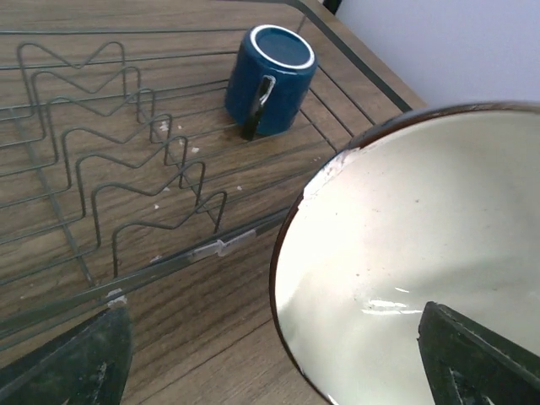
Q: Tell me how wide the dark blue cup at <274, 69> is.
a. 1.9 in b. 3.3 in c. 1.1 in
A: b
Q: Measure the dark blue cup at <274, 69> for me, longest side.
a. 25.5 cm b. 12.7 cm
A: b
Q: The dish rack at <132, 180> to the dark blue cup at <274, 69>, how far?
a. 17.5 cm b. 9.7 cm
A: a
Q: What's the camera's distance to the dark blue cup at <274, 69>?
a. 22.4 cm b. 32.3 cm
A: b
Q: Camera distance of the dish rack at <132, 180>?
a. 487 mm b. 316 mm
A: b
